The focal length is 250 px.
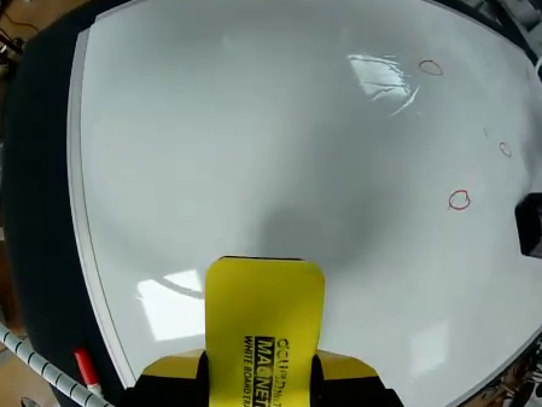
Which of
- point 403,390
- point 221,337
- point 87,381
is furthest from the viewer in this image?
point 403,390

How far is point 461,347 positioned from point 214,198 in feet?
1.015

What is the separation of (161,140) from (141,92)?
2.23 inches

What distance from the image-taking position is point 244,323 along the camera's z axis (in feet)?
0.288

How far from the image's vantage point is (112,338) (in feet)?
0.551

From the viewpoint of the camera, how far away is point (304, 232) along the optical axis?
0.191 m

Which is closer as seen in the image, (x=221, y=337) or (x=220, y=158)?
(x=221, y=337)

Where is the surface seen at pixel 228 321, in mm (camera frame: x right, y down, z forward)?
(-16, 44, 88)

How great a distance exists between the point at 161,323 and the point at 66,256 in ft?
0.362

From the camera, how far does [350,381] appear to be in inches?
2.73

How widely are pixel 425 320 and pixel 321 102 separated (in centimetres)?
22.3

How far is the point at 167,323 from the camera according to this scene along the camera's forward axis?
17.5 centimetres

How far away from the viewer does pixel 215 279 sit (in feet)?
0.298

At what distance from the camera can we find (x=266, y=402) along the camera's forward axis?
0.081 meters

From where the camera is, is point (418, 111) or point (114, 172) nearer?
point (114, 172)

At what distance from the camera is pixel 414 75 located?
219 mm

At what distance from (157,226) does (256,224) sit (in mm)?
77

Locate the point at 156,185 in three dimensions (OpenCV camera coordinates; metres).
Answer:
(-0.089, -0.016, 0.185)

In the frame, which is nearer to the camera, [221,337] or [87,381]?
[221,337]

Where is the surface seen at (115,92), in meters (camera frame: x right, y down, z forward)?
(-0.142, -0.111, 0.190)

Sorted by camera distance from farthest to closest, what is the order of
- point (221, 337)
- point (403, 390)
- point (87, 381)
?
point (403, 390), point (87, 381), point (221, 337)

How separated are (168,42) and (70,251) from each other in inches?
8.54

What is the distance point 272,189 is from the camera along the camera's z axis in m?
0.192
